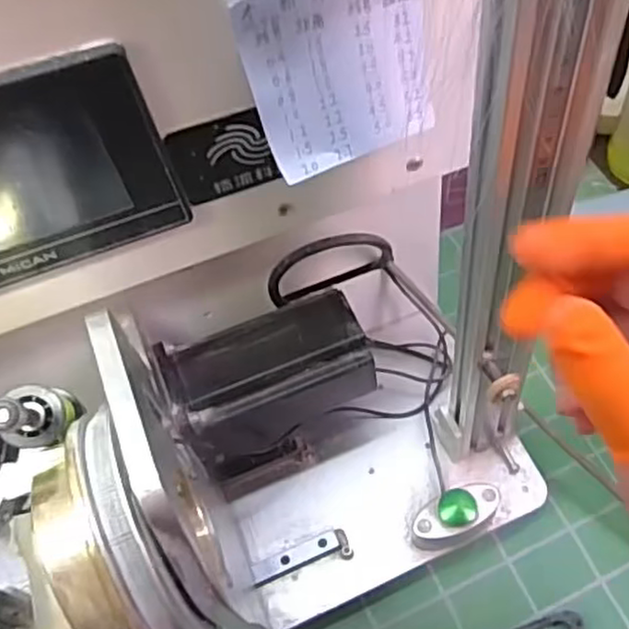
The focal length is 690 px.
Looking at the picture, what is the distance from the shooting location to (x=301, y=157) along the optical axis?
0.975ft

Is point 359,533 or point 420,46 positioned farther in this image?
point 359,533

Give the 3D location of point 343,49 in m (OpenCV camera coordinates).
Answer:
(0.013, -0.103, 0.282)

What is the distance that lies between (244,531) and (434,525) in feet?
0.400

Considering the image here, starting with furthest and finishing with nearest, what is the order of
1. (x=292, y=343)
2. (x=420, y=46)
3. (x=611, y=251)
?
(x=292, y=343)
(x=420, y=46)
(x=611, y=251)

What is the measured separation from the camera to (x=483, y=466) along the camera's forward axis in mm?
444

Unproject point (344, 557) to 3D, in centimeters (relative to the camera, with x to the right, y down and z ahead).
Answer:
(2.0, 15.4, 42.4)

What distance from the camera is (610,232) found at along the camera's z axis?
21.6cm

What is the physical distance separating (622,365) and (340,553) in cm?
28.7

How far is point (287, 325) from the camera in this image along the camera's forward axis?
0.405 metres

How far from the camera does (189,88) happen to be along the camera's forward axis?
27.6 cm

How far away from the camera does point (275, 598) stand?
41.6 cm

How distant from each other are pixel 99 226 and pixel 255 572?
9.13 inches

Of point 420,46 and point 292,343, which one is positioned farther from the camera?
point 292,343

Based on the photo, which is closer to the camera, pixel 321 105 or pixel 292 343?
pixel 321 105

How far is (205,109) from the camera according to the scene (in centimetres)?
28.3

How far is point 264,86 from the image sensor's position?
0.918 feet

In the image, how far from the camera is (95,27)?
25.3cm

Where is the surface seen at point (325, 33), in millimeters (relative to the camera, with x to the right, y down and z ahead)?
(6, -106, 276)

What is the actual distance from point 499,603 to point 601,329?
32.3cm

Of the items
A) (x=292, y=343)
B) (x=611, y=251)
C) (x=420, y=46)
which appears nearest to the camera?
(x=611, y=251)

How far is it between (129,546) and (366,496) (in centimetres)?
20.7

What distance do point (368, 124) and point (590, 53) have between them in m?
0.109
